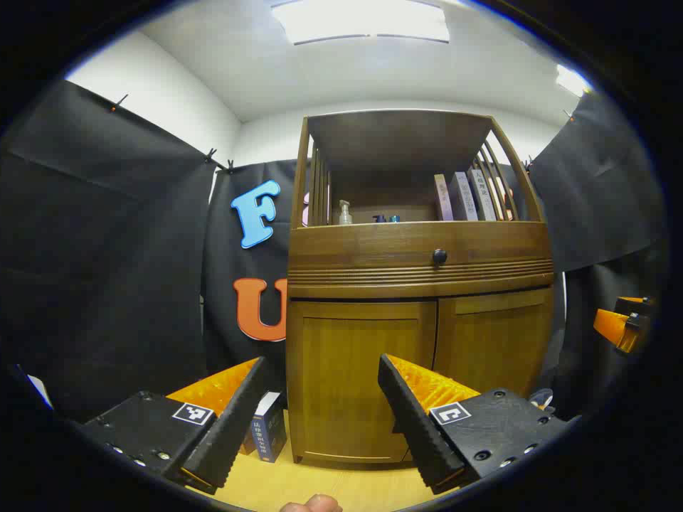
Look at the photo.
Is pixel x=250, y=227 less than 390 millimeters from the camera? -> no
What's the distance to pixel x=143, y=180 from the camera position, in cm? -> 57.8 centimeters
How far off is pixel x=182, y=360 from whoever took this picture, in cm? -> 65.0 centimeters
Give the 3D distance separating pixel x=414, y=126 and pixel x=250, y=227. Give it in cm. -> 78.5 centimeters
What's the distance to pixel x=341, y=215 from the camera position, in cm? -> 77.7 centimeters
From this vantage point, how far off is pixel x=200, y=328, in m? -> 0.774 meters
